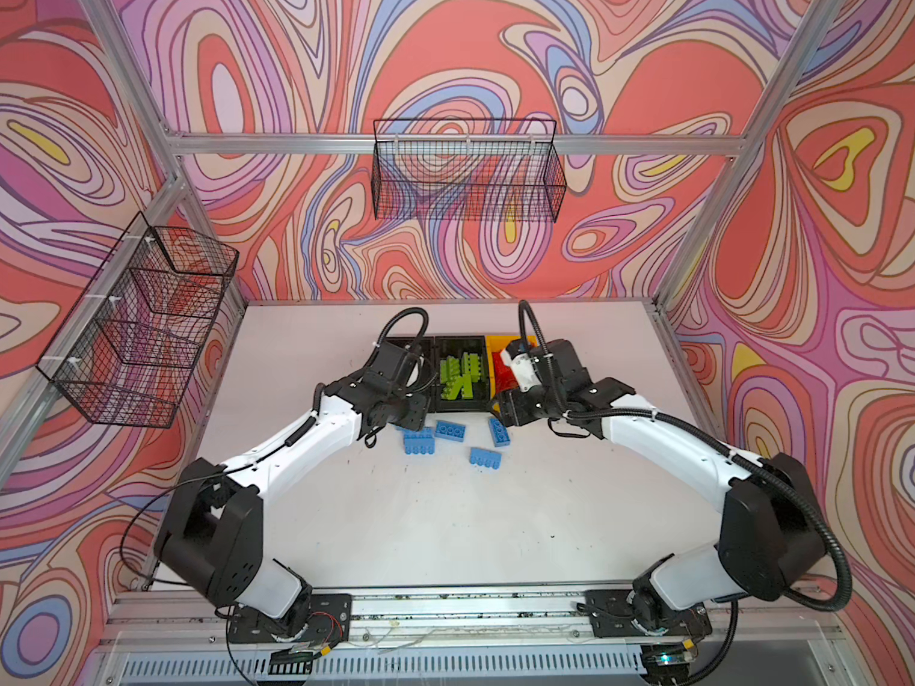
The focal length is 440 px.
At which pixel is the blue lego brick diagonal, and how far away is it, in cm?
(480, 456), 92.0 cm
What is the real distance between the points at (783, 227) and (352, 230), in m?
0.920
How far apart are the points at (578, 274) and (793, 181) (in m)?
0.498
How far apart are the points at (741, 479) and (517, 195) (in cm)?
78.7
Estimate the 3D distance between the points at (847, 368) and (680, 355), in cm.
48.3
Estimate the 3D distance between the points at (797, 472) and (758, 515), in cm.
7.2
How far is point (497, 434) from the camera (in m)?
0.958
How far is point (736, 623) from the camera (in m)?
0.717
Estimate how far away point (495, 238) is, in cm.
114.6
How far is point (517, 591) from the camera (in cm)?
77.9
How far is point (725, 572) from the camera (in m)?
0.485
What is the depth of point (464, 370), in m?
1.065
